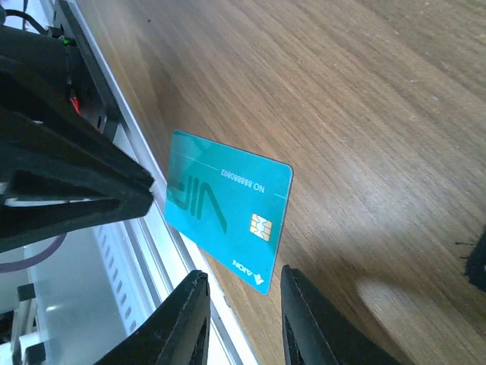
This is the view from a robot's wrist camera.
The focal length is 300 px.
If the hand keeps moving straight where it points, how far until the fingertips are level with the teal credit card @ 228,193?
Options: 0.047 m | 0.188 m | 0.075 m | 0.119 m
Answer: 0.047 m
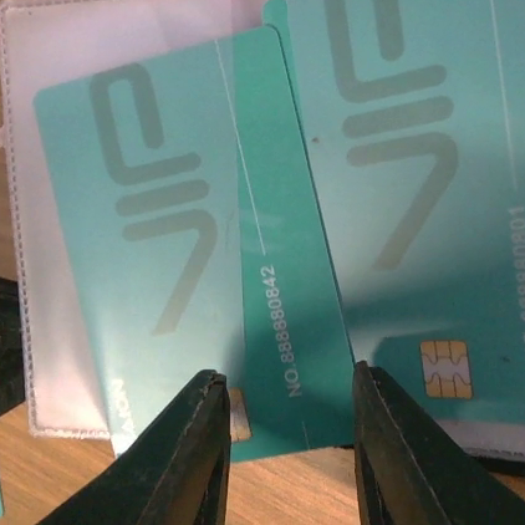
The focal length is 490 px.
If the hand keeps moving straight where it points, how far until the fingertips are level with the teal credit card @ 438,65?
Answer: 0.015 m
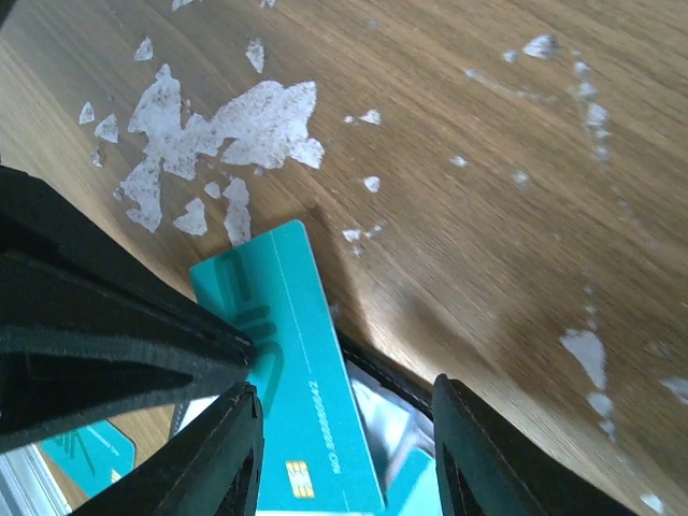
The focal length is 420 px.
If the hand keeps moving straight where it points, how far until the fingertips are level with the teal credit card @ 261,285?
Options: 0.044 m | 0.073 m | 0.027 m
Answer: 0.044 m
